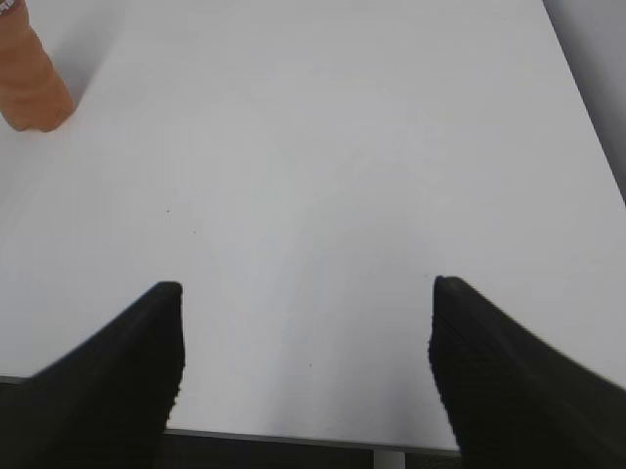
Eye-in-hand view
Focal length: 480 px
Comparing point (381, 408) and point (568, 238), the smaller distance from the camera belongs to point (381, 408).
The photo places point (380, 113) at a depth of 0.471 meters.
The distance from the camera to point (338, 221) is 0.394 meters.
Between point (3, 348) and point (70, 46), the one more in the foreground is point (3, 348).
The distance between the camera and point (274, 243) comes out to 0.379 meters.
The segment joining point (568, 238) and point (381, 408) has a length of 0.209 meters.
